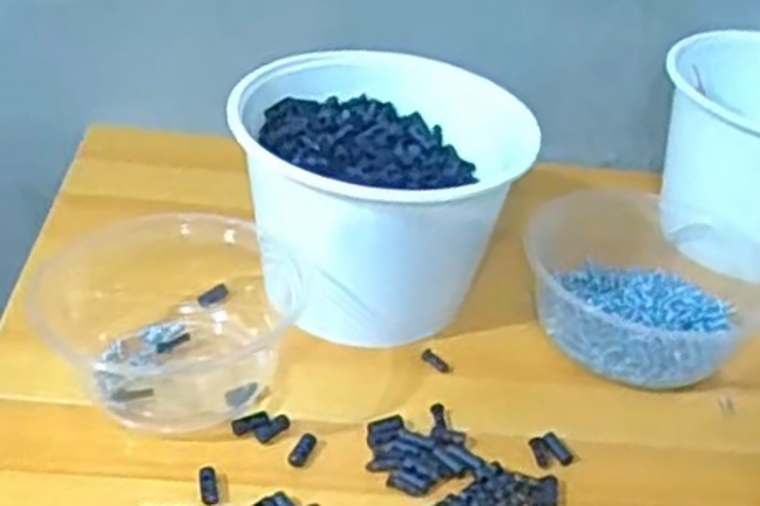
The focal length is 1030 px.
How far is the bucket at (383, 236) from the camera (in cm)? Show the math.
Endpoints: (230, 132), (540, 132)
True size ≈ 18.0 cm
Size in the image = 540 - 230 = 310 px
Distance = focal length × true size / size in the image = 1030 × 18.0 / 310 = 59.8 cm
